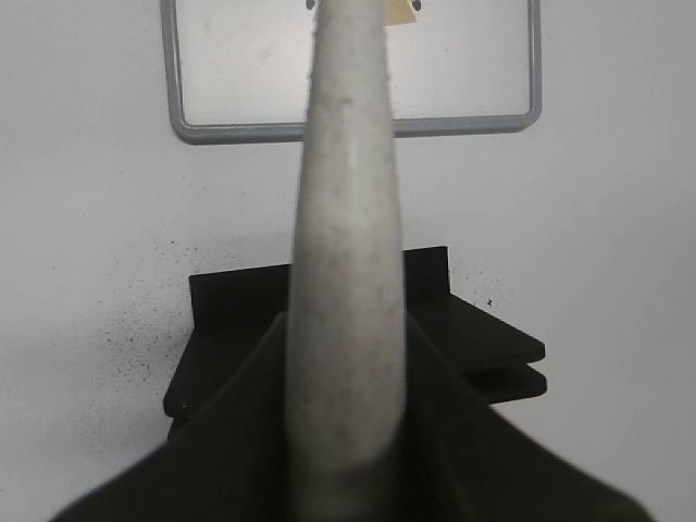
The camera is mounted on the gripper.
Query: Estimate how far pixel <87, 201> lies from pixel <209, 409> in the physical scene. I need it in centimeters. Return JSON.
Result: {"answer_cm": 26.1}
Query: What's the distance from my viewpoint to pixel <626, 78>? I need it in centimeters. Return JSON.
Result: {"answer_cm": 35.4}
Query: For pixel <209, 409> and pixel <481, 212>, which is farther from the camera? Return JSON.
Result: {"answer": "pixel <481, 212>"}
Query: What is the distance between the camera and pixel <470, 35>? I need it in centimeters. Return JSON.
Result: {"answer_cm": 32.8}
